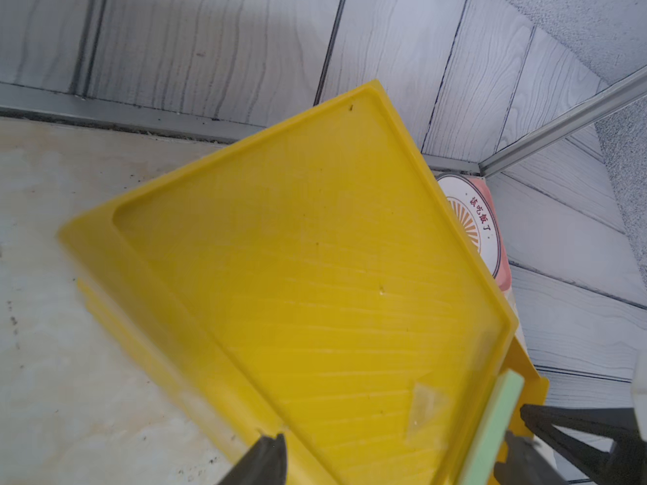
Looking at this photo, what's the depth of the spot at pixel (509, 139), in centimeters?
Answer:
58.7 centimeters
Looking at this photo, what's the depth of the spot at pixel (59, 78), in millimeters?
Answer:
331 millimeters
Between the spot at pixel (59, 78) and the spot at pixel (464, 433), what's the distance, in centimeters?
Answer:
41.5 centimeters
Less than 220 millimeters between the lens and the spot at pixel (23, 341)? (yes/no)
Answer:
no
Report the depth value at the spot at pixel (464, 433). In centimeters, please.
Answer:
17.6 centimeters
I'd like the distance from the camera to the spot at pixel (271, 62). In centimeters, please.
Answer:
35.5 centimeters
